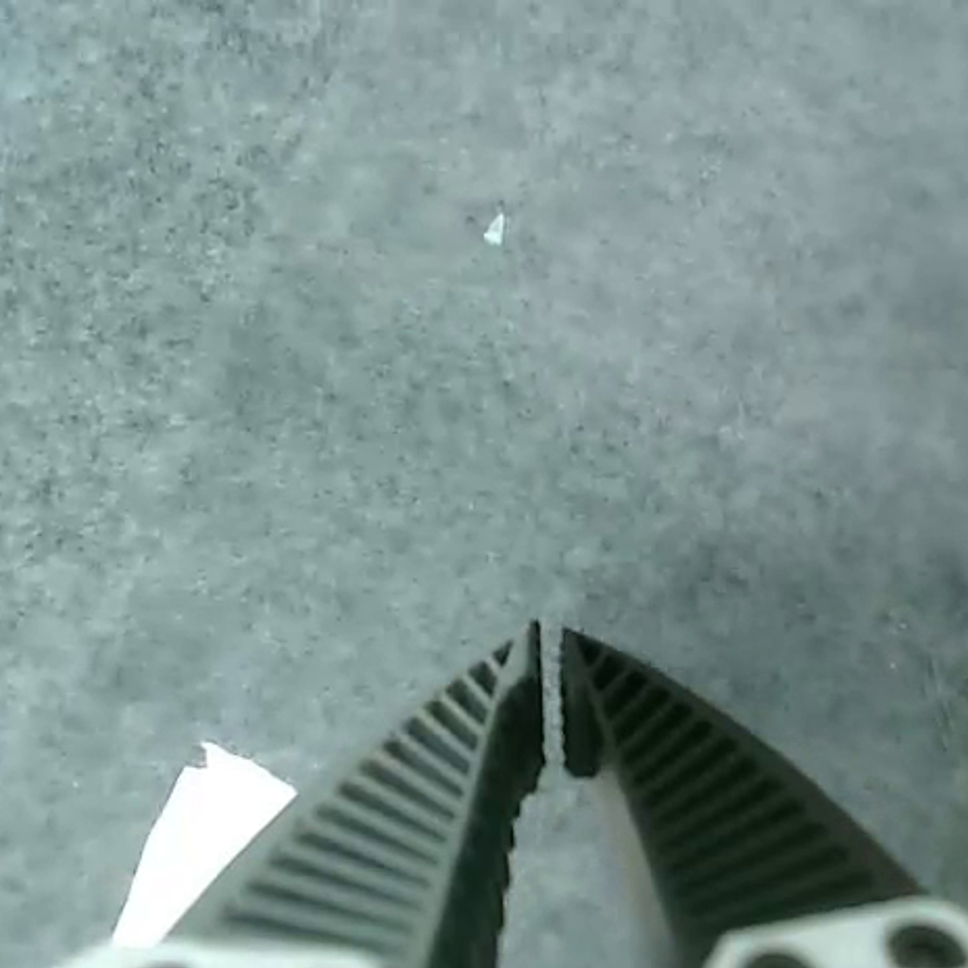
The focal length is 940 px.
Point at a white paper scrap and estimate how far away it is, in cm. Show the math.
Location: (201, 827)
Endpoints: (125, 902), (254, 763)
Size in the image = sqrt((254 - 125)**2 + (902 - 763)**2) = 190 px
True size ~ 3.2 cm
Depth = focal length * true size / size in the image = 940 * 3.2 / 190 = 15.8 cm
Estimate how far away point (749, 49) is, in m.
0.188
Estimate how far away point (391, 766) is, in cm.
9.9
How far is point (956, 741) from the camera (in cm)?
17.2
